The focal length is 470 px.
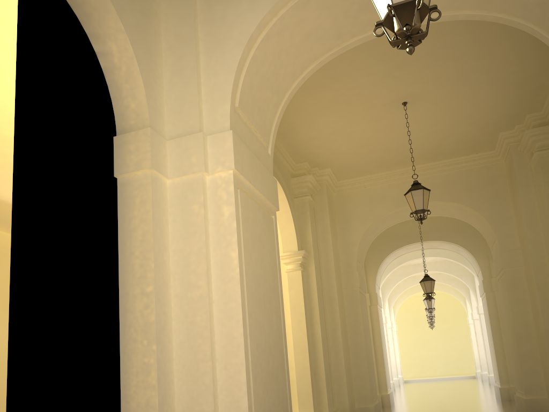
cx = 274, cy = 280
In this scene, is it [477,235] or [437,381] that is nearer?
[477,235]

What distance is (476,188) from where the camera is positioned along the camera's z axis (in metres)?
12.2

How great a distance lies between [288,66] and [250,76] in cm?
79

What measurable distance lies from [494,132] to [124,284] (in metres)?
9.88

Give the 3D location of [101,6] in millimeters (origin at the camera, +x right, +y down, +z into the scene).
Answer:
(-1614, -2558, 4382)

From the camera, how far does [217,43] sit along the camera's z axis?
5090 mm

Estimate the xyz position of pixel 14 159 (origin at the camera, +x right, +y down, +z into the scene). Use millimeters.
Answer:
(-2014, -941, 3641)

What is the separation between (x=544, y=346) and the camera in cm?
1051

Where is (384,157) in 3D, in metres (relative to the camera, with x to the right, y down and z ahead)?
(2.79, -3.12, 11.87)

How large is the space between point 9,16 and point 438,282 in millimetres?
26378

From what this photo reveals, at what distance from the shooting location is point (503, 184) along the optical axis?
39.2 ft

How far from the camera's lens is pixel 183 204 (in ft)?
15.7

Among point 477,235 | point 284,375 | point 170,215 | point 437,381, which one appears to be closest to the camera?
point 170,215

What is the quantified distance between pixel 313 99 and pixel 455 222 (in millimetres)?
9452

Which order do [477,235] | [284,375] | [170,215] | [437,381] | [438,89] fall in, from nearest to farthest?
[170,215], [284,375], [438,89], [477,235], [437,381]

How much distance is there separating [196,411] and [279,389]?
1.18m

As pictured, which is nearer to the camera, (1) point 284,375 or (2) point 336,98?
(1) point 284,375

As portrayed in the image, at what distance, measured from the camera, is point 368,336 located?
522 inches

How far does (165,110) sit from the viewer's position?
5.05m

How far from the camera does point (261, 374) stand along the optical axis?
479cm

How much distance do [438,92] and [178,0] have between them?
5.82 metres

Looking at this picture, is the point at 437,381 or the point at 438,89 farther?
the point at 437,381

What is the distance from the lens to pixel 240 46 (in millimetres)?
4991
